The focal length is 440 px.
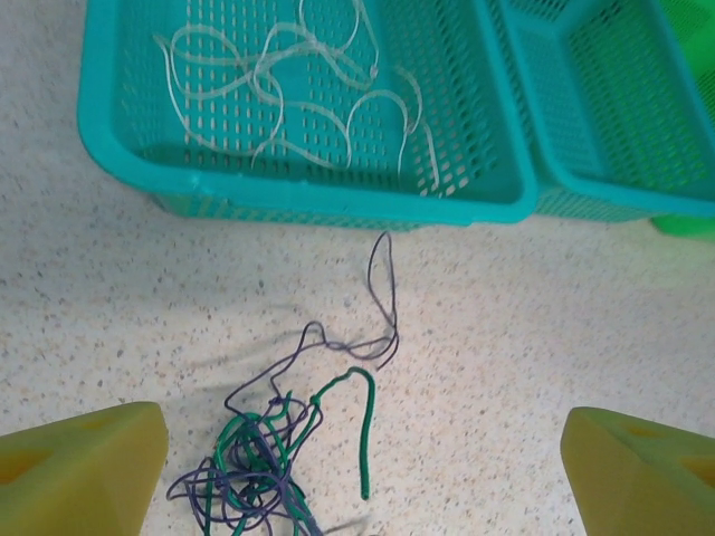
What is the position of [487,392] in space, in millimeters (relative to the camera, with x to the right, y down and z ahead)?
(104, 100, 346)

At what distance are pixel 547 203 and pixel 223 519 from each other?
1.123 feet

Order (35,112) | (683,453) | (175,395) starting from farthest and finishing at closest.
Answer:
(35,112), (175,395), (683,453)

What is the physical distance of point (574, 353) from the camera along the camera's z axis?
15.71 inches

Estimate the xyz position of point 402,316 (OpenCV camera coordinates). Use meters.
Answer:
(0.035, 0.038, 0.338)

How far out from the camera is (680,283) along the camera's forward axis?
0.508m

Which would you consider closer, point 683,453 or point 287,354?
point 683,453

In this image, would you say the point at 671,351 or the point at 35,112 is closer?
the point at 35,112

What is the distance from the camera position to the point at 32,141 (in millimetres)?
270

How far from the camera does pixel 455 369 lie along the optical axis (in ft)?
1.118

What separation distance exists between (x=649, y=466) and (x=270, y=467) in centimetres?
21.6

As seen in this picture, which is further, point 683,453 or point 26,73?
point 26,73

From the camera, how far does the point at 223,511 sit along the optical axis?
0.227 metres

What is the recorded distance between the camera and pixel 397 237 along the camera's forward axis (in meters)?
0.361

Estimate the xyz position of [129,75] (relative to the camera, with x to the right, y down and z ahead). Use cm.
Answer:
(-11.8, -9.9, 22.2)

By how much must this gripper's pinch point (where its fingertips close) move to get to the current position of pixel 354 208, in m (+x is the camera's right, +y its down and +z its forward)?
(-0.003, -0.065, 0.131)

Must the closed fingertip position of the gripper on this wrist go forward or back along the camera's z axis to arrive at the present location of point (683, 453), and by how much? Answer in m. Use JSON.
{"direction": "back", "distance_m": 0.024}

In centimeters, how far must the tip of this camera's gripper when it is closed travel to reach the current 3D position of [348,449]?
21.1

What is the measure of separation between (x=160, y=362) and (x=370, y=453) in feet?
0.484

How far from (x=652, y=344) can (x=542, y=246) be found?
163 mm

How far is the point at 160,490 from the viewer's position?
0.237 m

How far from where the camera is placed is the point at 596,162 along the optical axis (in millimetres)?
509

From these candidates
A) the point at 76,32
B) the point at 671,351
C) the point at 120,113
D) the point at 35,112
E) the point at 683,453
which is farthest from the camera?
the point at 671,351

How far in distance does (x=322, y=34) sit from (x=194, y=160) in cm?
18.6

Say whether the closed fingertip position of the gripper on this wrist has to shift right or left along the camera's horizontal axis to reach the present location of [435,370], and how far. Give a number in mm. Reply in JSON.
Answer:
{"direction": "right", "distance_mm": 58}

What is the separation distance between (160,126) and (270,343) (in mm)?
163

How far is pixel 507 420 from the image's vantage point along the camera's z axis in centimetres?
34.5
